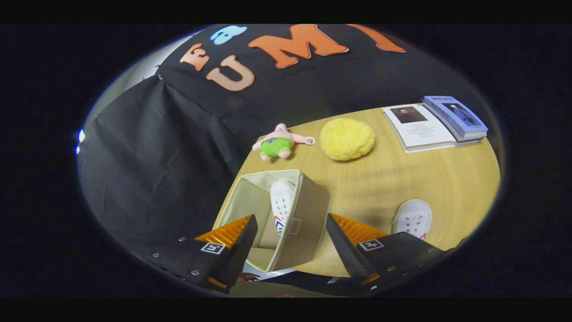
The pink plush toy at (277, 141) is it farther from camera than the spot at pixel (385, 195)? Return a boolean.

true

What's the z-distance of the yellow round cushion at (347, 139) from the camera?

approx. 0.348 m

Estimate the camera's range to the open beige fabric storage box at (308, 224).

approx. 0.249 m

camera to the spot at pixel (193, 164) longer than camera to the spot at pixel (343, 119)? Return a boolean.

true

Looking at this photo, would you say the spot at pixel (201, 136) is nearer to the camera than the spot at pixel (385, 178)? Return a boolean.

false

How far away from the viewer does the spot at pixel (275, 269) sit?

approx. 0.165 m

